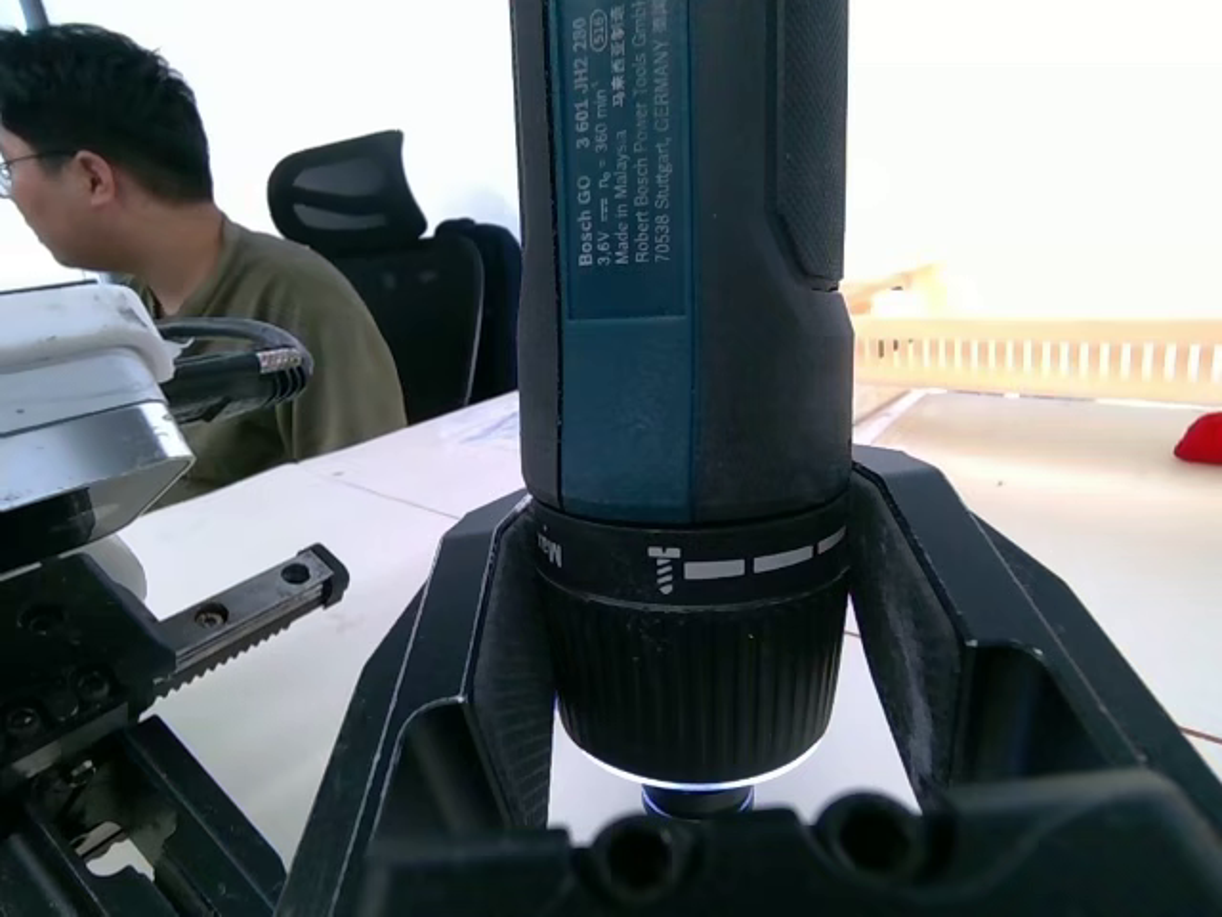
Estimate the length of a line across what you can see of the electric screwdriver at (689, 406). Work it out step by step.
Real size: about 3.5 cm
Edge pixels: (523, 410), (851, 404)
Size in pixels = sqrt((851 - 523)^2 + (410 - 404)^2) = 328 px
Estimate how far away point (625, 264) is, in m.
0.069
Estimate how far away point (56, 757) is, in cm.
10.3
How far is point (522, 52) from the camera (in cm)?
6.9
